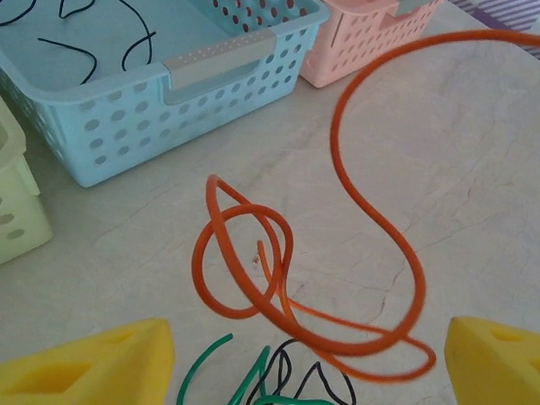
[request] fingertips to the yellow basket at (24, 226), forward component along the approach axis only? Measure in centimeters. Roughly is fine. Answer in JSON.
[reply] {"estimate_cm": 10}
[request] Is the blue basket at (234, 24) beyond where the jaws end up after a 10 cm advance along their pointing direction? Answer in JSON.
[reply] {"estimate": true}
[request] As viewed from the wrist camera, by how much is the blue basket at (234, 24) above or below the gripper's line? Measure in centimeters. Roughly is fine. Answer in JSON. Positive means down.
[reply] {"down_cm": -6}
